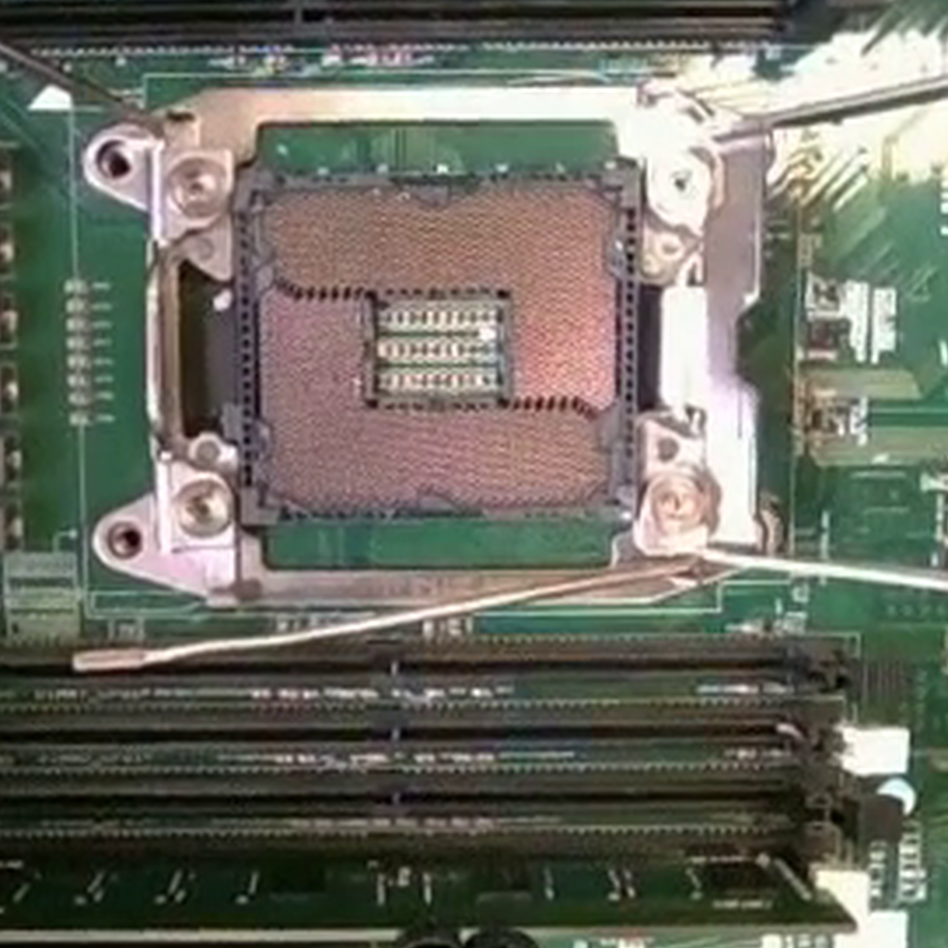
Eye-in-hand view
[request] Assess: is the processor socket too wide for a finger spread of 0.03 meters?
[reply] Yes
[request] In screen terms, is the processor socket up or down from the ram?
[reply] Up
